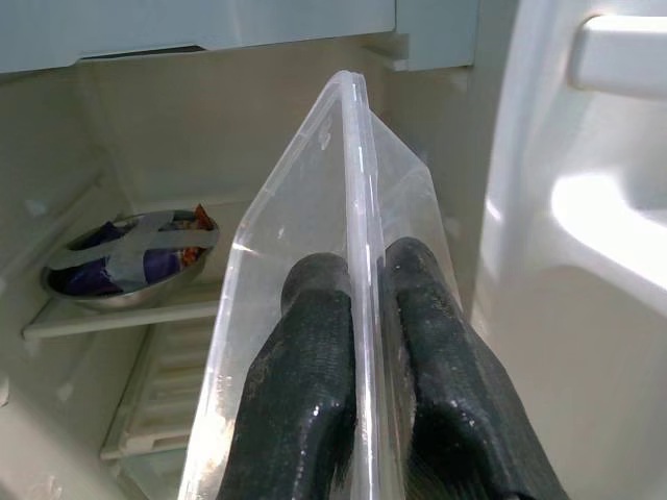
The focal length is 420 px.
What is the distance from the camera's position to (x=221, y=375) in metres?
0.181

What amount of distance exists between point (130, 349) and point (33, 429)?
0.551 feet

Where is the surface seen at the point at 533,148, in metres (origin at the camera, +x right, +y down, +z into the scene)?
(0.110, -0.053, 0.231)

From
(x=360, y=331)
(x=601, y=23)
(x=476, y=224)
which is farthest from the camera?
(x=476, y=224)

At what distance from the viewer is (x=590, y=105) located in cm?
19.2

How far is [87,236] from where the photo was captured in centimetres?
44.8

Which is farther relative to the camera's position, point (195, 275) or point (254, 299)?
point (195, 275)

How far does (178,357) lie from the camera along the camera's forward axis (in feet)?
1.752

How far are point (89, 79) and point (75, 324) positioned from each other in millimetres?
290

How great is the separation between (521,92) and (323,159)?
139mm

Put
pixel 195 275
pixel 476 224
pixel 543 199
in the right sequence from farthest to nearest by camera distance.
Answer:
pixel 195 275, pixel 476 224, pixel 543 199

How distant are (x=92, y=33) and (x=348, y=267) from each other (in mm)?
247

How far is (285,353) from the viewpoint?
0.202 feet

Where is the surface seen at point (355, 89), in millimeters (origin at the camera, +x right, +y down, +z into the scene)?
(7, -48, 130)

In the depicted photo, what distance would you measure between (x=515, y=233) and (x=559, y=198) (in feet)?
0.141

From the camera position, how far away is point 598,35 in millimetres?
178

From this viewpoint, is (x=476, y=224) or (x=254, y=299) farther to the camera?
(x=476, y=224)

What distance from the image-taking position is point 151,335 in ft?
1.861

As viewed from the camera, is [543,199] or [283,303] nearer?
[283,303]

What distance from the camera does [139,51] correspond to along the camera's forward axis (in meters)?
0.251

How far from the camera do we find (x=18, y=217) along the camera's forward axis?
37.4cm

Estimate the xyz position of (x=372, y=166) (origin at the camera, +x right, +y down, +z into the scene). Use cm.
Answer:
(1.0, -2.1, 11.1)

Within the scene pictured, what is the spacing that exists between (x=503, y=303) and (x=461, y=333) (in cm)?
23.9
